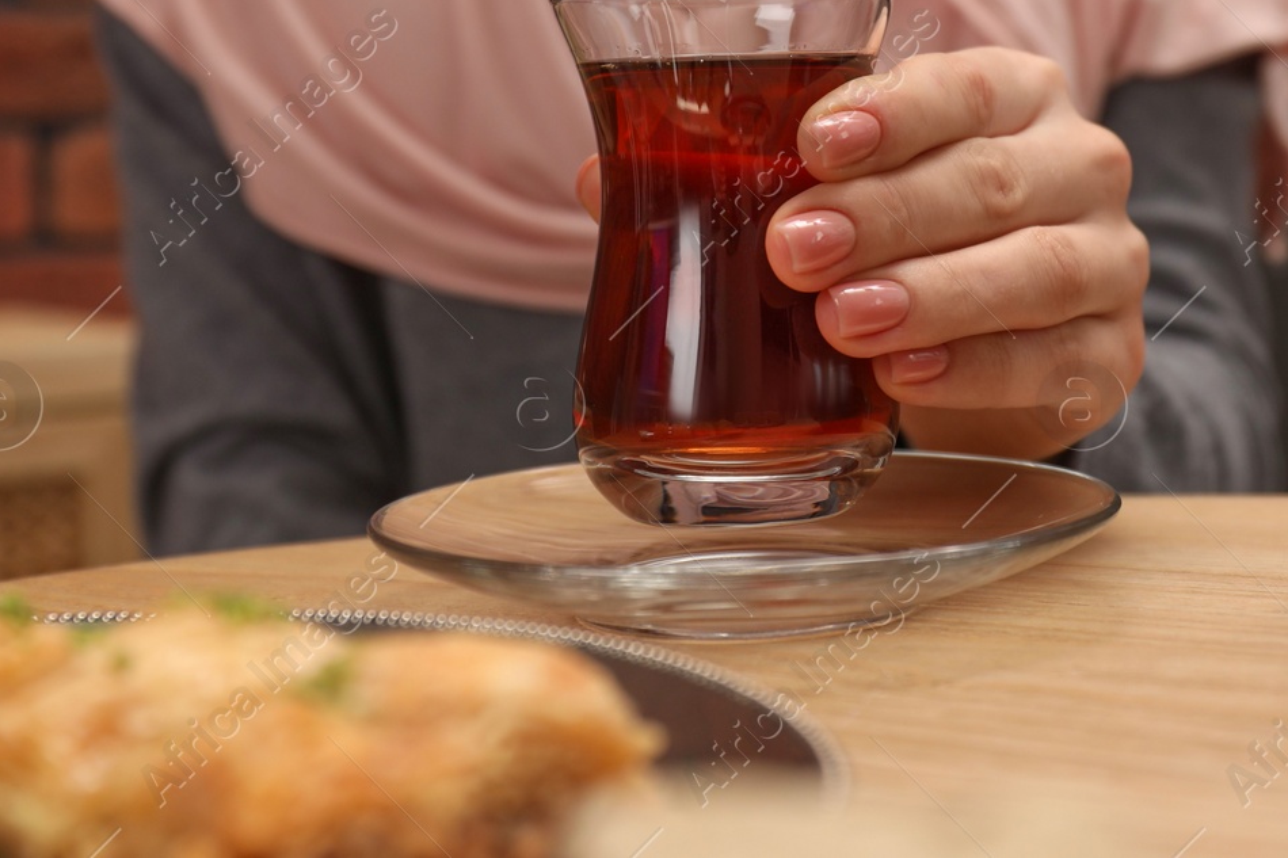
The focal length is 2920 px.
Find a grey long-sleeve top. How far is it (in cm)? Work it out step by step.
Location: (496, 380)
Opposite edges: (141, 354), (1261, 301)
Apparent span = sqrt((1261 - 141)^2 + (354 - 301)^2) = 1121 px
Actual span: about 35.0 cm
Distance = focal length * actual span / apparent span = 2920 * 35.0 / 1121 = 91.2 cm
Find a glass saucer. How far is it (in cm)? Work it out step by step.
Location: (749, 561)
Opposite edges: (384, 549), (1113, 510)
Apparent span = sqrt((1113 - 384)^2 + (549 - 510)^2) = 730 px
Actual span: about 13.6 cm
Distance = focal length * actual span / apparent span = 2920 * 13.6 / 730 = 54.4 cm
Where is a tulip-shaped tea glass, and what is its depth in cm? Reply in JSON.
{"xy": [698, 250], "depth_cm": 55.6}
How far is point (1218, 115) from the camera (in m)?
0.917
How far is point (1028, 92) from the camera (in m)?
0.627
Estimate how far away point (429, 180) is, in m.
0.919
